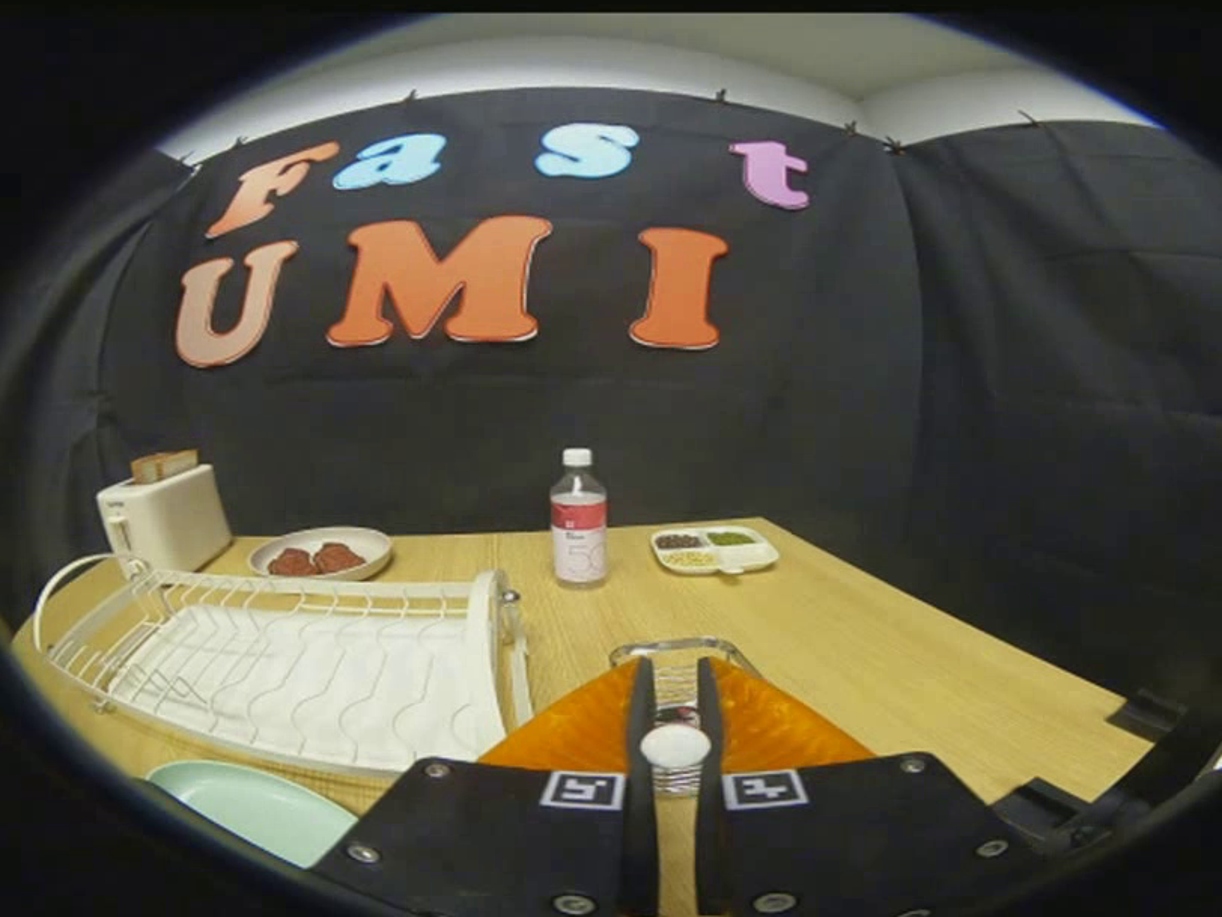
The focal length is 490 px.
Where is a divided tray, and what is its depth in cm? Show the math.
Pixel: (714, 550)
Opposite edges: (653, 549), (777, 549)
Span in pixels = 777 − 653 = 124 px
Actual span ≈ 16.6 cm
Distance = focal length × actual span / span in pixels = 490 × 16.6 / 124 = 65.6 cm
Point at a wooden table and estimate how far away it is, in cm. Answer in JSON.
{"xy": [887, 639], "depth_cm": 42.7}
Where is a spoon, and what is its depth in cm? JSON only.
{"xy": [676, 749], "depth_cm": 9.0}
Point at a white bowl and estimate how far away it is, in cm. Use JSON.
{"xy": [319, 553], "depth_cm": 55.5}
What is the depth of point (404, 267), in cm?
63.6
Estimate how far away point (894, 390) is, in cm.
89.4
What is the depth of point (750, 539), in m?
0.687
